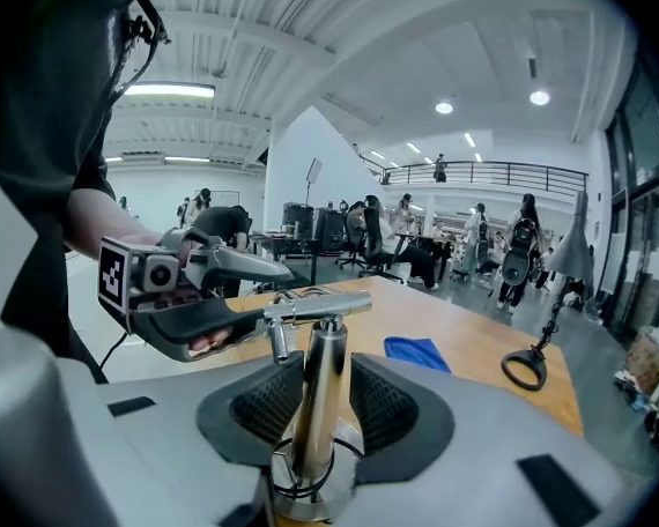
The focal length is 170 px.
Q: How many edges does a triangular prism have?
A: Nine edges
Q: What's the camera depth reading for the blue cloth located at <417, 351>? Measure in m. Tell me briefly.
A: Approximately 0.37 m.
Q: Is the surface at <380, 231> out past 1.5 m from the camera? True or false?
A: true
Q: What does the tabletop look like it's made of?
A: It appears to be made of light-coloured wood.
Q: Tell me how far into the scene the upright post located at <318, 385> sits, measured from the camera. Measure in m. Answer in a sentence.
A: The depth is 0.09 m.
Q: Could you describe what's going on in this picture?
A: A gripper with dark jaws is in front of a shiny metal post at a wooden table, while a person in dark clothing holds another handheld device on the left. Behind them is a bright, high-ceilinged room where several people are sitting or standing, some wearing backpack-like gear. A railed upper level runs along the back.
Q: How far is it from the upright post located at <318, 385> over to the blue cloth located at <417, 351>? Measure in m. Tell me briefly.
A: 0.38 m
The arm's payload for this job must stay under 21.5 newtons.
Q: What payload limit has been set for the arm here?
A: 21.5 newtons
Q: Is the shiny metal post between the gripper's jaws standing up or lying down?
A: Standing up
